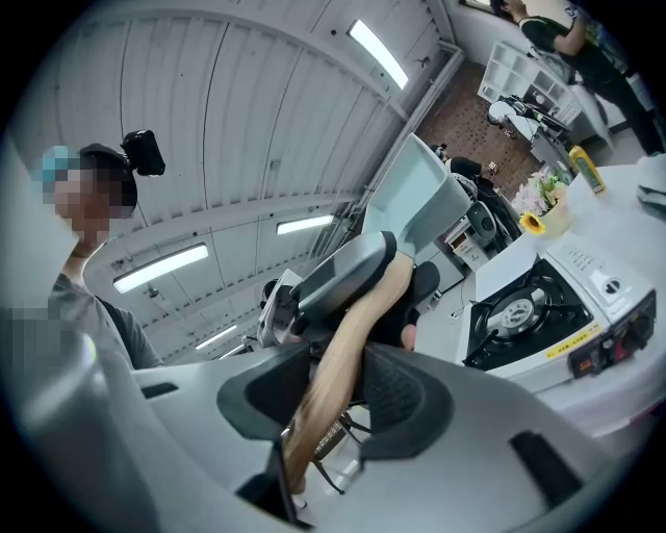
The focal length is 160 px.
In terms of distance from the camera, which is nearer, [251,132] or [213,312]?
[251,132]

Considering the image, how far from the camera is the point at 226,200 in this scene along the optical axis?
1.758 m

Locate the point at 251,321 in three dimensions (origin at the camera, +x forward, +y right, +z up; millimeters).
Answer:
(4617, -2764, -1790)

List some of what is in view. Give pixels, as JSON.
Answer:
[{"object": "handle", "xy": [336, 358]}, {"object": "stove", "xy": [534, 305]}]

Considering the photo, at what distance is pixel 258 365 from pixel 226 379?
0.68 inches

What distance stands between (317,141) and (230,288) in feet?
10.911

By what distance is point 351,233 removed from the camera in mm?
4272

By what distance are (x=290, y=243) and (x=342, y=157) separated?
2.077 m

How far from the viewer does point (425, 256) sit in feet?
9.030

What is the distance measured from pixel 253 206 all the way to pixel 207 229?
722 mm

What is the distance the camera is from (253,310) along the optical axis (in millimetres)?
4620

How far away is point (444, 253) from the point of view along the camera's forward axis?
2.546 metres

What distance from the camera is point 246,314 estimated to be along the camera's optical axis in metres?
4.502

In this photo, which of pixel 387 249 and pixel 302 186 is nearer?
pixel 387 249

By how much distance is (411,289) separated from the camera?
125 mm

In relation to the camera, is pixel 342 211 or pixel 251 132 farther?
pixel 342 211

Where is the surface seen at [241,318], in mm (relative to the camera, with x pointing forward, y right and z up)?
(4391, -2961, -1629)

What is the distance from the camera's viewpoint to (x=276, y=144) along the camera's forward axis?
1.596 m
